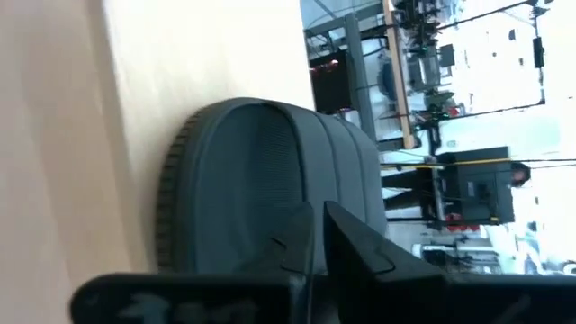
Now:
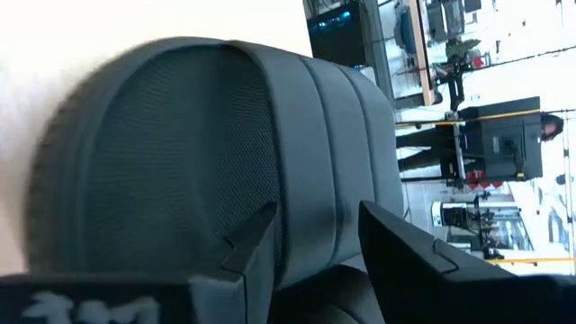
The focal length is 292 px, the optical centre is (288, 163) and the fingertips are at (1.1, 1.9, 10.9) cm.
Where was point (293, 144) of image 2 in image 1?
[313, 177]
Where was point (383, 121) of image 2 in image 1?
[369, 162]
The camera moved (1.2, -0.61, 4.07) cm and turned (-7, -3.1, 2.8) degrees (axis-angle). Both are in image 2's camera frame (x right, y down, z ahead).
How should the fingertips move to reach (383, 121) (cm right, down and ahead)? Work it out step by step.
Match in image 1: (369, 162)
Lens distortion: small
With the camera's turn undone = (369, 162) rotated by (7, 3.1, -2.8) degrees = (386, 121)
Shift in x = 386 - 383 = 3 px, too small to triangulate
Depth by eye ≈ 14.0 cm
Right of the camera = (x - centre x) · depth / focal length = (383 - 288) · 14.0 / 292 = 4.6 cm
Down from the camera = (y - centre y) · depth / focal length = (121 - 163) · 14.0 / 292 = -2.0 cm
Offset = (right, down, depth) - fingertips = (4.6, -2.0, 14.0) - (1.1, 1.9, 10.9) = (3.5, -3.9, 3.1) cm
If I closed now, would that point be between the fingertips? no
